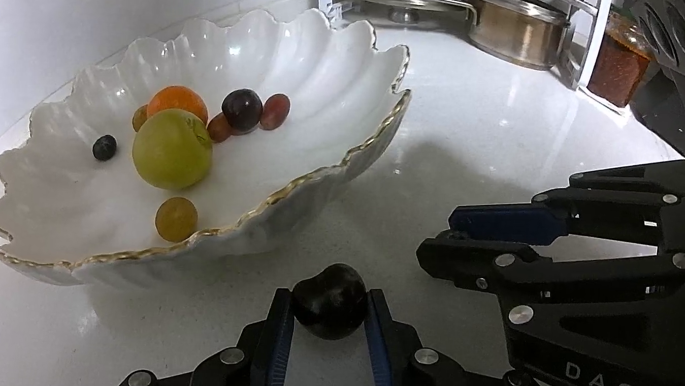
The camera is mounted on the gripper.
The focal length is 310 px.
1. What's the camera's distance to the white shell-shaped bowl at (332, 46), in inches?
About 8.7 in.
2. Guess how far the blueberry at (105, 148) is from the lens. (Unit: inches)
Somewhere near 7.9 in.
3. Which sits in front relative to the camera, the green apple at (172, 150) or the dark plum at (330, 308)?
The dark plum is closer.
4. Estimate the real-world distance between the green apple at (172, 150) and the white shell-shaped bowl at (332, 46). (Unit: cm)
Just about 15.0 cm.
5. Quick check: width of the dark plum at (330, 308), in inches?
It's about 1.1 in across.
